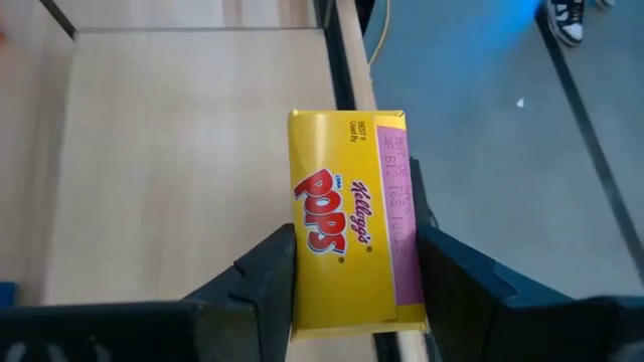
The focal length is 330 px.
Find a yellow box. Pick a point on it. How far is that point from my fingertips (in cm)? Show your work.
Where the fingertips would meet: at (358, 237), depth: about 10.9 cm
Yellow box: at (358, 293), depth: about 9.1 cm
Forward = object depth - fingertip depth = 9.1 - 10.9 = -1.8 cm
Right of the fingertips: about -0.2 cm
Down from the fingertips: about 1.3 cm
Distance = sqrt(forward^2 + right^2 + down^2) = sqrt((-1.8)^2 + (-0.2)^2 + 1.3^2) = 2.2 cm
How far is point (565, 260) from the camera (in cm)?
124.8
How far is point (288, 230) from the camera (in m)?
0.100
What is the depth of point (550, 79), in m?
1.491
